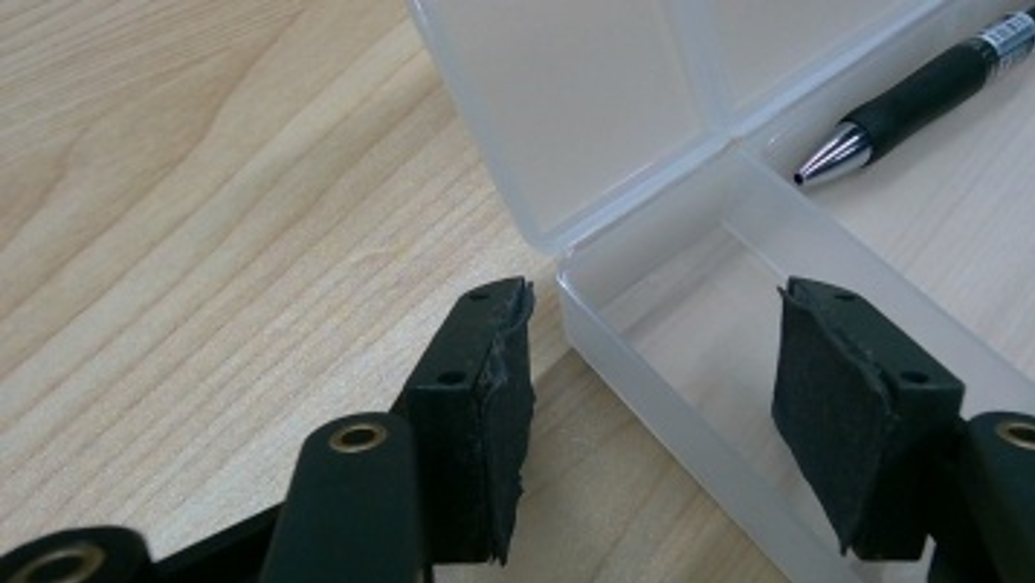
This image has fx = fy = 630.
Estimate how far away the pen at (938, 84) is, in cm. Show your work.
Actual size ≈ 1.1 cm
Opposite edges: (926, 64), (953, 106)
Apparent size = sqrt((953 - 926)^2 + (106 - 64)^2) = 50 px
Depth = focal length * actual size / apparent size = 630 * 1.1 / 50 = 13.9 cm
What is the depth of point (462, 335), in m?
0.080
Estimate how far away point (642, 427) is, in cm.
10.7
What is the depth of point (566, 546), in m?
0.097
